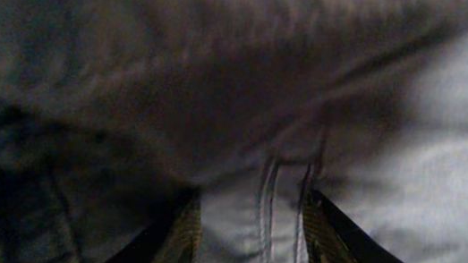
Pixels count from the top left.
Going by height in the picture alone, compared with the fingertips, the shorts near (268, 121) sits higher.
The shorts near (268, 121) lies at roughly 10.1 cm from the camera.
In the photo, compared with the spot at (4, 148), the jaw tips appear lower.
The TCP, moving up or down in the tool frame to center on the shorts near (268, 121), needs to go 2.2 cm up.
